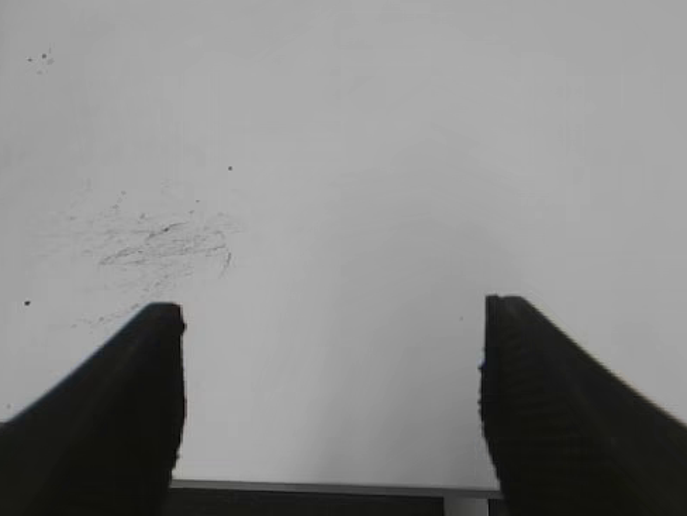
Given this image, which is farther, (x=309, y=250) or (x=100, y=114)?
(x=100, y=114)

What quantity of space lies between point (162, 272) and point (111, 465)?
316mm

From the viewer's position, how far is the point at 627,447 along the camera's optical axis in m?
0.08

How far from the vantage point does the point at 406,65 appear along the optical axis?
47.6 centimetres

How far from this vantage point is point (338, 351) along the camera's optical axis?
0.37m

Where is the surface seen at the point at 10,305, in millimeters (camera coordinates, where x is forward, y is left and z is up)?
(383, 182, -25)

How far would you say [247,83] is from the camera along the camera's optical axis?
18.49 inches

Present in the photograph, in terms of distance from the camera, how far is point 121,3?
0.51 m

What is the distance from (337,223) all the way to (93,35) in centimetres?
24.2

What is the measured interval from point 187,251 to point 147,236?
0.03 meters

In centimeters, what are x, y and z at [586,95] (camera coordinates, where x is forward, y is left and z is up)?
(46.0, -16.4, 11.0)

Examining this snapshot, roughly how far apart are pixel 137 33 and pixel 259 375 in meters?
0.28

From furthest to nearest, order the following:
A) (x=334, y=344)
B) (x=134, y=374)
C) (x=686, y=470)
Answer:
1. (x=334, y=344)
2. (x=134, y=374)
3. (x=686, y=470)

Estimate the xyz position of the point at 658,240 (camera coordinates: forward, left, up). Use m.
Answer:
(0.402, -0.182, 0.010)

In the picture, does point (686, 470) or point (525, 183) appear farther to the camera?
point (525, 183)

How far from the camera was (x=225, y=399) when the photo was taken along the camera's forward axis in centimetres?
35.6

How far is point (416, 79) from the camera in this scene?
0.47 meters

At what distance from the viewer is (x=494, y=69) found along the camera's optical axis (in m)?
0.47

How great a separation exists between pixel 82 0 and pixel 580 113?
1.225 ft

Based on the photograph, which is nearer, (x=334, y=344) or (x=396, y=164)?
(x=334, y=344)

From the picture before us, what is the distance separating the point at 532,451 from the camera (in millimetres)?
99

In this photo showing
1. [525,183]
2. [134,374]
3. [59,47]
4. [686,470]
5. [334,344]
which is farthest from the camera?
[59,47]

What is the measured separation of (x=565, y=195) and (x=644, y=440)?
360 millimetres
